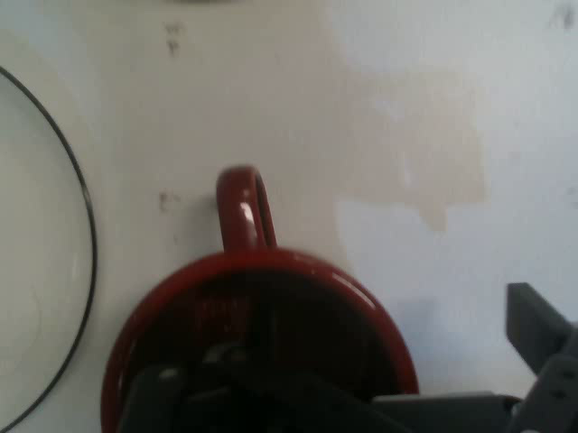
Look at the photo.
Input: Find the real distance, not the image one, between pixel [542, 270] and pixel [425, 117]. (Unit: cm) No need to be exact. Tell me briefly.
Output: About 9 cm apart.
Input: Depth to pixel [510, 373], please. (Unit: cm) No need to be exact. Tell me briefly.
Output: The depth is 26 cm.
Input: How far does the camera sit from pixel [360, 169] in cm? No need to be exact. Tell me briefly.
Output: Depth: 25 cm.
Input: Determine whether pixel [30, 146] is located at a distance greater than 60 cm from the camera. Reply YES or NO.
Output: NO
